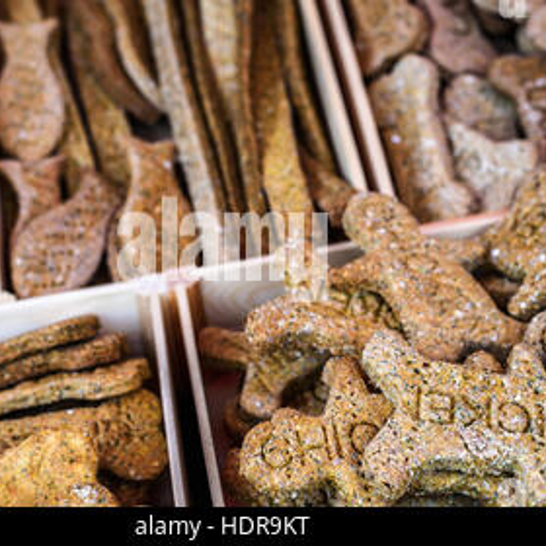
additional distance the surface at <172, 8> beyond the seed-topped biscuit @ <422, 283> (cm)	9.5
spatial distance the surface at <513, 77> to the seed-topped biscuit @ <422, 283> (cm)	13.2
sensor-to-surface at <513, 77> distance (cm)	43.0
